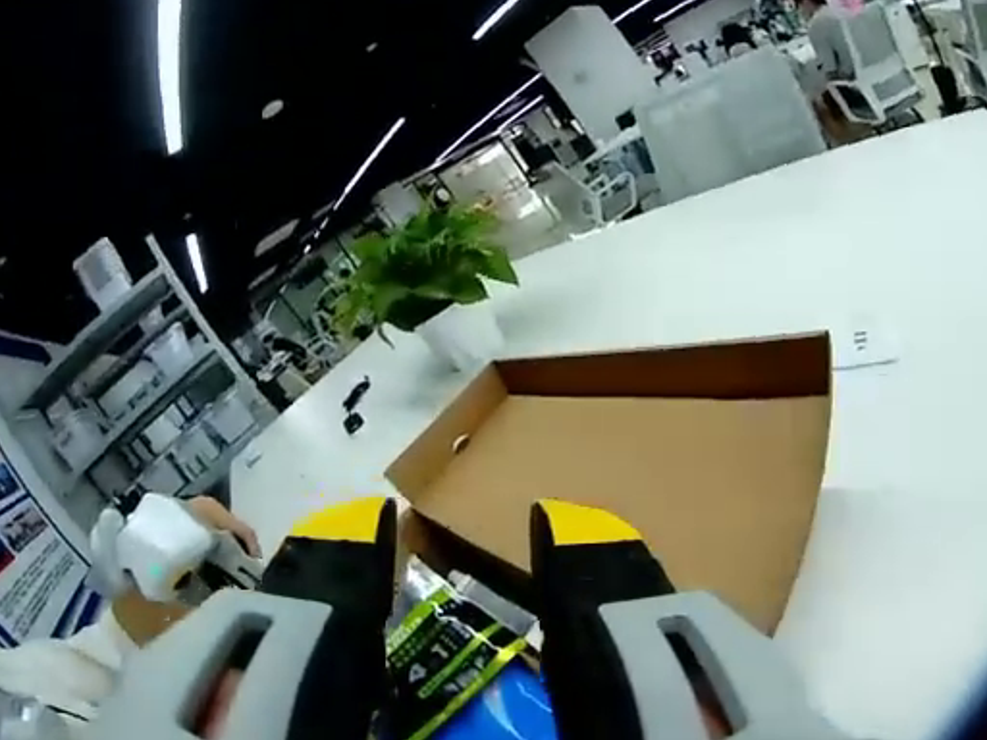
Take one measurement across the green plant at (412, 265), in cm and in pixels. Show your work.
Physical span ≈ 17.3 cm
Opposite edges: (396, 227), (434, 314)
Span in pixels = sqrt((434 - 396)^2 + (314 - 227)^2) = 95 px
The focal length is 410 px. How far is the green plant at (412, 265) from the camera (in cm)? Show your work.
Distance = focal length * physical span / span in pixels = 410 * 17.3 / 95 = 74.7 cm
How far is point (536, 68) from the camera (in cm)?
440.3
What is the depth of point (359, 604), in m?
0.063
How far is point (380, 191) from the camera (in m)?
5.091
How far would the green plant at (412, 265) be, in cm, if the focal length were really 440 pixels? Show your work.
Distance = focal length * physical span / span in pixels = 440 * 17.3 / 95 = 80.1 cm
